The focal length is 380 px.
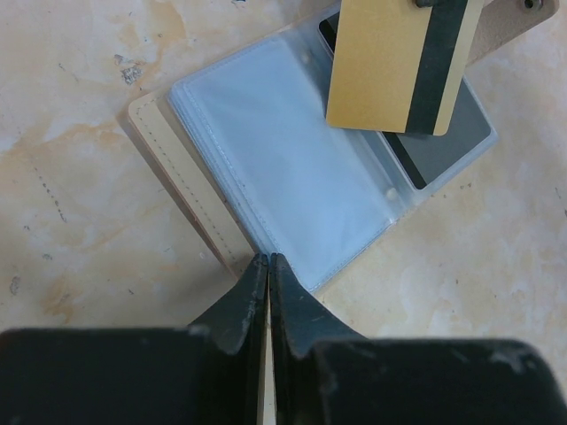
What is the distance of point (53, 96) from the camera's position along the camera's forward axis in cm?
13.3

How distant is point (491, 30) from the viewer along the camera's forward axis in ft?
0.639

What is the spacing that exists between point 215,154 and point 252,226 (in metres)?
0.030

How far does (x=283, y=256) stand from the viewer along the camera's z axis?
0.142 meters

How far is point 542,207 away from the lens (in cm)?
22.1

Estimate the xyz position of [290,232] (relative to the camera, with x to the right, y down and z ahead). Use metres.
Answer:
(0.002, 0.008, 0.153)

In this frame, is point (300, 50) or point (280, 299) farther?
point (300, 50)

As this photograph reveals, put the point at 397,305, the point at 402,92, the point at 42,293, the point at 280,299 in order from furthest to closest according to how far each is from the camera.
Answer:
the point at 397,305
the point at 402,92
the point at 42,293
the point at 280,299

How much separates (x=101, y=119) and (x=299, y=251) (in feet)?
0.297

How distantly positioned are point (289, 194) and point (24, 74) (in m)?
0.105

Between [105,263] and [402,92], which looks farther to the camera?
[402,92]

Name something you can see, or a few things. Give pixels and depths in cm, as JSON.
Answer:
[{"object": "dark card", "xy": [439, 147], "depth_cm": 17.8}]

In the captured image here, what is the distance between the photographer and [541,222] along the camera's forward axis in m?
0.219

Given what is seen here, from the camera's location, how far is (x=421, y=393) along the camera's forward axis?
31 mm

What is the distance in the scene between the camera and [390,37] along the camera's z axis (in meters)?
0.149

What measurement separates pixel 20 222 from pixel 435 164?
16.9cm

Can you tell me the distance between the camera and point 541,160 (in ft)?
0.735

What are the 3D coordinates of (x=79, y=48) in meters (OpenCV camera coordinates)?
(-0.076, -0.061, 0.138)
